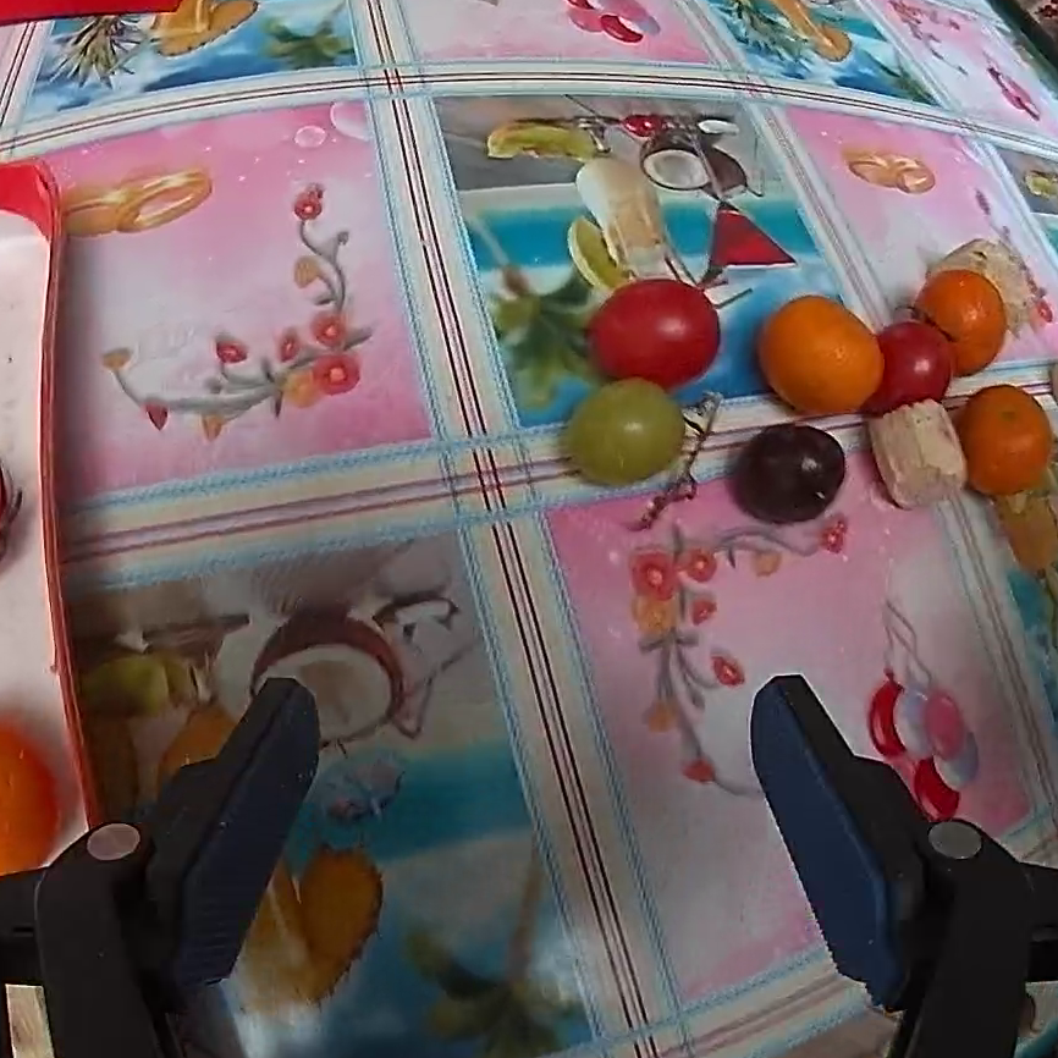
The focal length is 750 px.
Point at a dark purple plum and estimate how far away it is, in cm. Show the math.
Pixel: (792, 474)
Edges: (786, 423), (786, 525)
Span in pixels = 525 - 423 = 102 px
True span ~ 2.6 cm
Distance = focal length * true span / span in pixels = 750 * 2.6 / 102 = 19.1 cm
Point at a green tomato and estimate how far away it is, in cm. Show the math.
Pixel: (627, 431)
Edges: (560, 445), (686, 422)
Span in pixels = sqrt((686 - 560)**2 + (445 - 422)**2) = 128 px
True span ~ 3.1 cm
Distance = focal length * true span / span in pixels = 750 * 3.1 / 128 = 18.2 cm
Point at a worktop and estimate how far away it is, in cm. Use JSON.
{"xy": [352, 275], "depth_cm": 19.7}
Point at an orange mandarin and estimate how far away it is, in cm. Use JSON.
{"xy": [819, 354], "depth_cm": 18.8}
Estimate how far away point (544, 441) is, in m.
0.189
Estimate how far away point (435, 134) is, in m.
0.222
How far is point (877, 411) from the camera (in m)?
0.206
